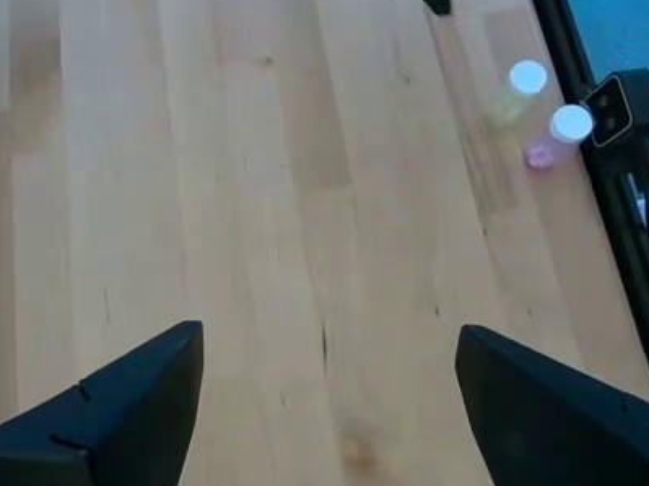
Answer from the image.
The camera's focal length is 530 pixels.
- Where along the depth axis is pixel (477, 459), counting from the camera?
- about 38.1 cm
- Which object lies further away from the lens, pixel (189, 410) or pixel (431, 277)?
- pixel (431, 277)
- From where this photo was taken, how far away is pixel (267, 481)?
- about 37.2 cm
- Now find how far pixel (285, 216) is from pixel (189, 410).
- about 34.0 cm
